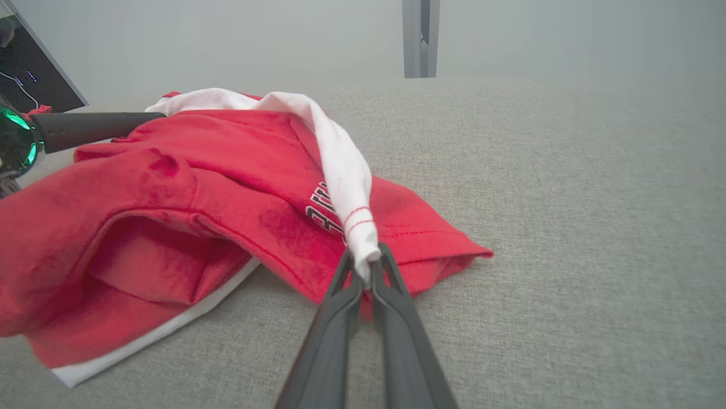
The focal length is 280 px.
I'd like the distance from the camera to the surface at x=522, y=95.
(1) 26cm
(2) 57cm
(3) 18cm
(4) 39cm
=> (1) 26cm
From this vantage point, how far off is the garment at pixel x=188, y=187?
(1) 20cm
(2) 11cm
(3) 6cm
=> (2) 11cm
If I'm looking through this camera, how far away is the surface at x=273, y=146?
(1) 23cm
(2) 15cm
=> (2) 15cm
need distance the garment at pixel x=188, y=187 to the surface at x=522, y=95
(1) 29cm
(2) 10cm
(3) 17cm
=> (1) 29cm
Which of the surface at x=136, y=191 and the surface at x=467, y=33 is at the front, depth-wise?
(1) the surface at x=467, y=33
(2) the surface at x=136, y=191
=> (2) the surface at x=136, y=191
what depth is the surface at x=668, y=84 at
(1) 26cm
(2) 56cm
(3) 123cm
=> (1) 26cm
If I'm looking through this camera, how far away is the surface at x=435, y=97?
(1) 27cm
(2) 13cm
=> (1) 27cm
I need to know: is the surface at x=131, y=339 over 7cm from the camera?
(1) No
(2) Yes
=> (2) Yes
